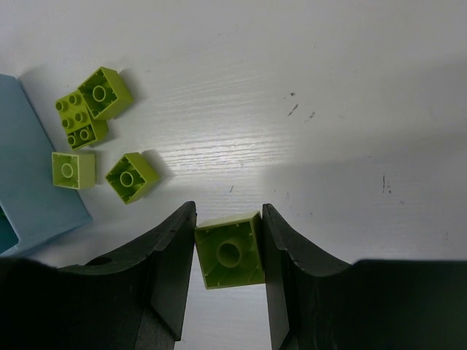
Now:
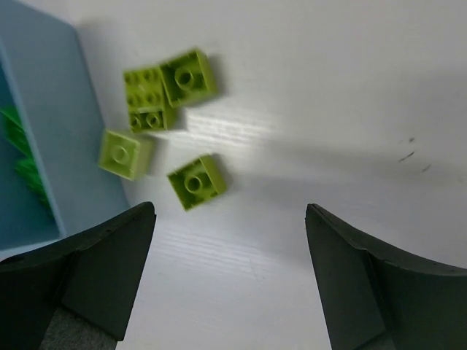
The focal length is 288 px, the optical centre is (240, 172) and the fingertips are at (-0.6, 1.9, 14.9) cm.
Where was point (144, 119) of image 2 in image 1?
[78, 136]
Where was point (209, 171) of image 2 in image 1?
[135, 165]
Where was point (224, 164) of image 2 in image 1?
[153, 158]
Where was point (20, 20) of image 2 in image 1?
out of view
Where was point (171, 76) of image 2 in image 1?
[90, 95]
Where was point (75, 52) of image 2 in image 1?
[21, 97]
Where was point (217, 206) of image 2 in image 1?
[154, 194]
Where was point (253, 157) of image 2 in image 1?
[174, 146]
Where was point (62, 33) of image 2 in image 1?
[6, 85]
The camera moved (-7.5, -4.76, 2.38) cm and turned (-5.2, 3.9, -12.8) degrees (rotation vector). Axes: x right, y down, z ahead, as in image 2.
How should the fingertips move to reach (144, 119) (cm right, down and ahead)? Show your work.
In image 1: (78, 136)
Lens distortion: small
Without the rotation = (78, 136) rotated by (5.2, -3.9, 12.8) degrees = (63, 67)
Disparity in x = 63 - 144 = -81 px
Pixels from centre = 63 - 240 = -177 px
Depth = (focal length · move right - pixels from centre · move ahead) / disparity = (288 · (-7.5) - (-177) · 2.38) / (-81) = (-2160 - (-421.26)) / (-81) = -1738.74 / (-81) = 21.5 cm
Right of the camera = (x - centre x) · depth / focal length = (144 - 240) · 21.5 / 288 = -7.2 cm
Down from the camera = (y - centre y) · depth / focal length = (119 - 172) · 21.5 / 288 = -4.0 cm
Offset = (right, down, depth) - fingertips = (-7.2, -4.0, 21.5) - (-0.6, 1.9, 14.9) = (-6.6, -5.9, 6.6) cm
Between the fingers? no
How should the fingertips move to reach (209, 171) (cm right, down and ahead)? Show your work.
In image 1: (135, 165)
Lens distortion: small
Without the rotation = (135, 165) rotated by (5.2, -3.9, 12.8) degrees = (118, 112)
Disparity in x = 118 - 209 = -91 px
Pixels from centre = 118 - 240 = -122 px
Depth = (focal length · move right - pixels from centre · move ahead) / disparity = (288 · (-7.5) - (-122) · 2.38) / (-91) = (-2160 - (-290.36)) / (-91) = -1869.64 / (-91) = 20.5 cm
Right of the camera = (x - centre x) · depth / focal length = (209 - 240) · 20.5 / 288 = -2.2 cm
Down from the camera = (y - centre y) · depth / focal length = (171 - 172) · 20.5 / 288 = -0.1 cm
Offset = (right, down, depth) - fingertips = (-2.2, -0.1, 20.5) - (-0.6, 1.9, 14.9) = (-1.6, -2.0, 5.6) cm
Between the fingers? no
